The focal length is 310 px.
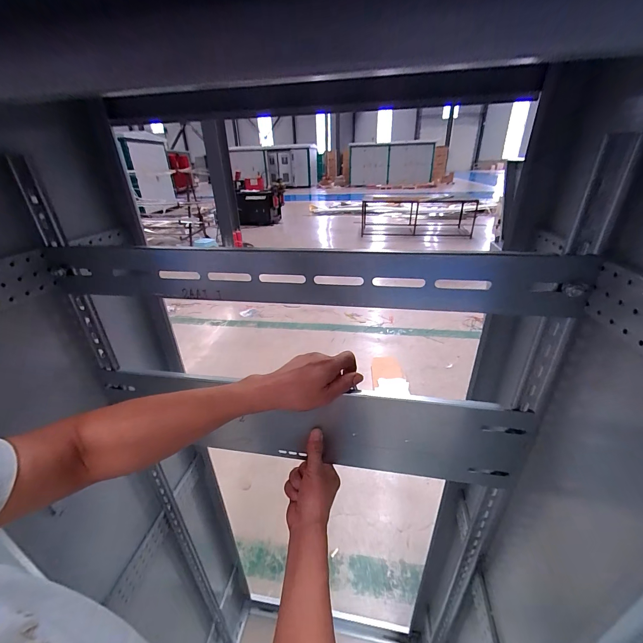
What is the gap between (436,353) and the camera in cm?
258.0

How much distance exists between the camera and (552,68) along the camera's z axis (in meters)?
0.34

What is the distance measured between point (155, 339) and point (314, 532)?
0.48 m

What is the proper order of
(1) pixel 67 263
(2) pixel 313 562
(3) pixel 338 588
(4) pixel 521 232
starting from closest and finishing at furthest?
(2) pixel 313 562 → (1) pixel 67 263 → (4) pixel 521 232 → (3) pixel 338 588

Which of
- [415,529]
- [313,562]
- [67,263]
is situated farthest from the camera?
[415,529]

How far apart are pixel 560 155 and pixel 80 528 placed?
916 millimetres

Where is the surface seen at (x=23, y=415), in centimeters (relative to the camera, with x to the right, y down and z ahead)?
(-43.5, 13.8, 44.7)

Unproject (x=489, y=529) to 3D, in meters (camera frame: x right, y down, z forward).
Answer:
(0.298, 0.370, 0.543)

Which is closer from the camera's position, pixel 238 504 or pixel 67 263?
pixel 67 263

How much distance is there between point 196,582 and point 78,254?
0.88 metres

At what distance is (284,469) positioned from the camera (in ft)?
5.58

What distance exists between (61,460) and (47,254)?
275mm

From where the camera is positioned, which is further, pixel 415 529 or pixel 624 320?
pixel 415 529

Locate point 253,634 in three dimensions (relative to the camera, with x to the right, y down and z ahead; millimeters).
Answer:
(-248, 1139, 1114)

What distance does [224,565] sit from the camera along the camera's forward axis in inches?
46.67

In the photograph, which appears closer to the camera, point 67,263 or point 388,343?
point 67,263

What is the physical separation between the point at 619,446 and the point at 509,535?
259mm

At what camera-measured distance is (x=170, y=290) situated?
41.5 cm

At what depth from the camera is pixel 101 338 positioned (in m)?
0.50

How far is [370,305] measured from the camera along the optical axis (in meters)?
0.38

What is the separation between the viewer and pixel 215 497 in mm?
1235

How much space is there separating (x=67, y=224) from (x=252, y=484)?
1.59 meters

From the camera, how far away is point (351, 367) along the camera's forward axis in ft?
1.53
